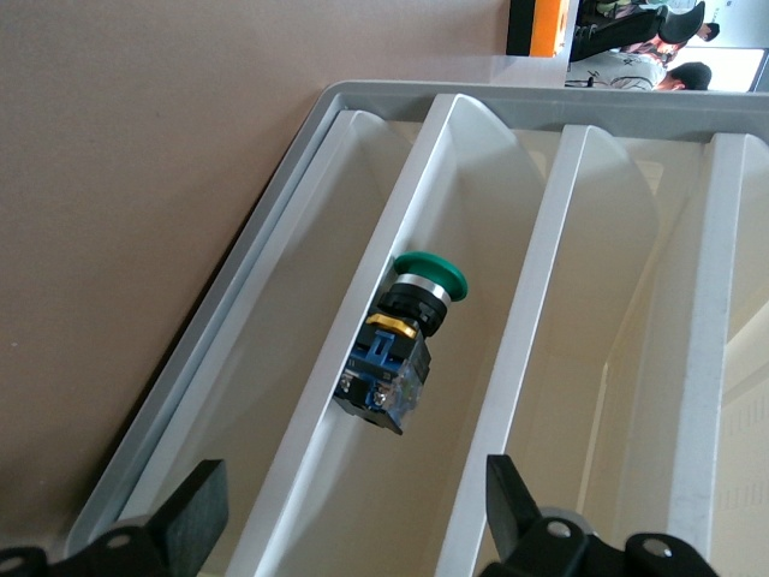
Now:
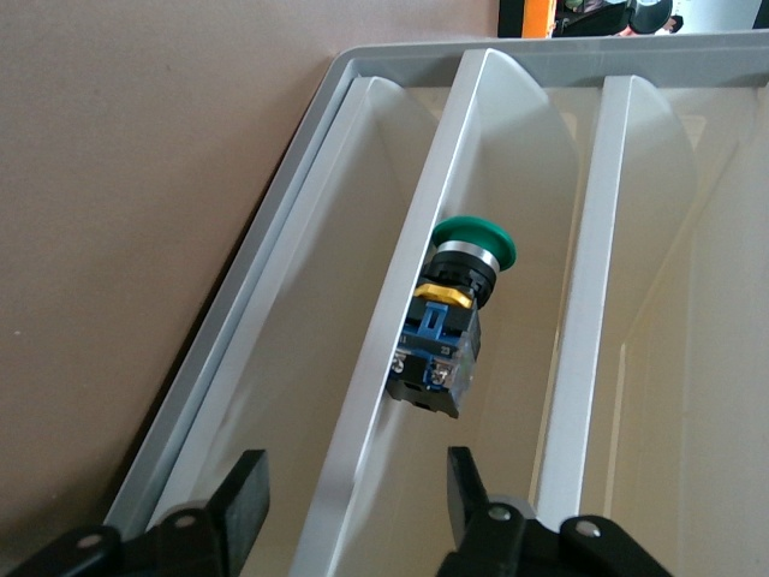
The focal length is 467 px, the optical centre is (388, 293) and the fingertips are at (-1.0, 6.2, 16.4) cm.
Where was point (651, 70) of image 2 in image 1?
[608, 121]
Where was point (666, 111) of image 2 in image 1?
[622, 157]
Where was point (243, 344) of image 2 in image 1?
[216, 359]
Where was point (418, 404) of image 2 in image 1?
[367, 419]
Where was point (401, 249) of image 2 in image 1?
[357, 282]
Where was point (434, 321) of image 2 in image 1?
[381, 348]
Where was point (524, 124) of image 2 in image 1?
[493, 161]
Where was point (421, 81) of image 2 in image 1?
[401, 115]
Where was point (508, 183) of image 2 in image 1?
[481, 213]
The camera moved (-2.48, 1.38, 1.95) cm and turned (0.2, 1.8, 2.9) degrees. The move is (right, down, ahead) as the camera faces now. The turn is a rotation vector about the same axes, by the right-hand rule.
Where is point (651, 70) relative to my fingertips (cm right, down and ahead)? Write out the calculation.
In image 1: (608, 121)
Lens distortion: small
Corrected for the turn = (608, 121) rotated by (-0.2, -1.8, -2.9) degrees = (581, 115)
Disparity in x = 581 - 651 = -70 px
Pixels from centre = 581 - 388 = 193 px
Depth = (focal length · move right - pixels from centre · move ahead) / disparity = (467 · (-2.48) - 193 · 1.95) / (-70) = (-1158.16 - 376.35) / (-70) = -1534.51 / (-70) = 21.9 cm
Right of the camera ≈ 12.5 cm
Down from the camera ≈ -10.7 cm
From the fingertips = (right, down, depth) - fingertips = (12.5, -10.7, 21.9) - (-1.0, 6.2, 16.4) = (13.5, -16.9, 5.5) cm
Between the fingers? no
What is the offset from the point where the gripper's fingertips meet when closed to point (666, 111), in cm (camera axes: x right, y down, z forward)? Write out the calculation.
In image 1: (622, 157)
Lens distortion: small
Corrected for the turn = (622, 157) rotated by (-0.2, -1.8, -2.9) degrees = (597, 150)
Disparity in x = 597 - 666 = -69 px
Pixels from centre = 597 - 388 = 209 px
Depth = (focal length · move right - pixels from centre · move ahead) / disparity = (467 · (-2.48) - 209 · 1.95) / (-69) = (-1158.16 - 407.55) / (-69) = -1565.71 / (-69) = 22.7 cm
Right of the camera ≈ 13.6 cm
Down from the camera ≈ -9.0 cm
From the fingertips = (right, down, depth) - fingertips = (13.6, -9.0, 22.7) - (-1.0, 6.2, 16.4) = (14.6, -15.2, 6.3) cm
Between the fingers? no
